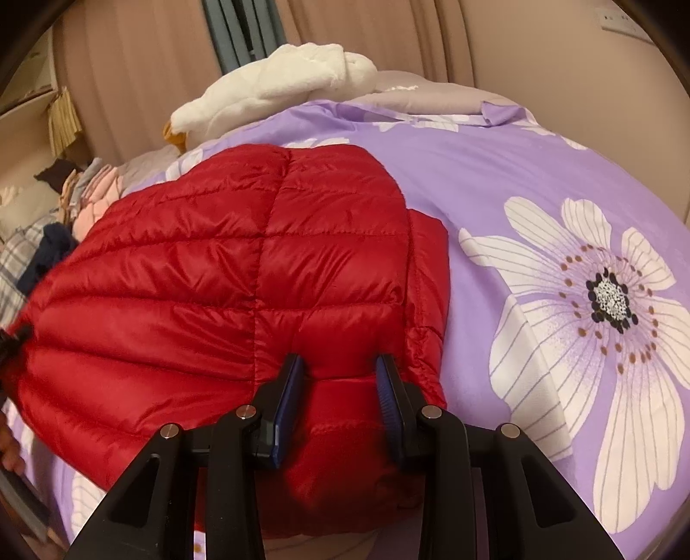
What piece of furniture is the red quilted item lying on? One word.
bed
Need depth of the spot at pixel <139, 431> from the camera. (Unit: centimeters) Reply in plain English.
Along the camera's viewing axis, the spot at pixel <139, 431> is 8.6 centimetres out.
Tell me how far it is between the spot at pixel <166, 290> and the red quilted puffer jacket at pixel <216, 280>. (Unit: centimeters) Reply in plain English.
Straight-line distance, the spot at pixel <166, 290> to the red quilted puffer jacket at pixel <216, 280>: 3.1 centimetres.
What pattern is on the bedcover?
large white flowers
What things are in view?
red quilted item, flowered bedcover, white fluffy item, curtains, pile of clothes, wall socket
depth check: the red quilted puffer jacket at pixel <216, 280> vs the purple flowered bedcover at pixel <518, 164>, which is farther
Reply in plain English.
From the camera's viewpoint, the farther of the red quilted puffer jacket at pixel <216, 280> and the purple flowered bedcover at pixel <518, 164> is the purple flowered bedcover.
